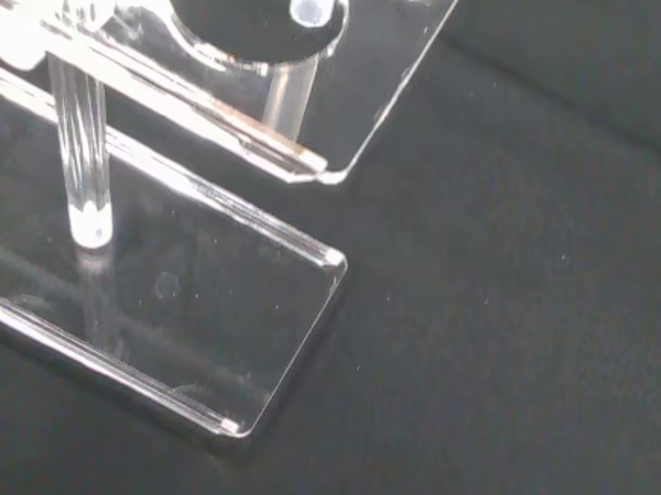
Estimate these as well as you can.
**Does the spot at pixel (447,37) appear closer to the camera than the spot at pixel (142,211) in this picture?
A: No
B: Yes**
A

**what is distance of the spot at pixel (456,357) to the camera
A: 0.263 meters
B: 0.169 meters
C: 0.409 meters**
C

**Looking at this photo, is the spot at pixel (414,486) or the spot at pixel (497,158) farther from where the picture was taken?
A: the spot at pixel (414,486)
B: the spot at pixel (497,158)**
B

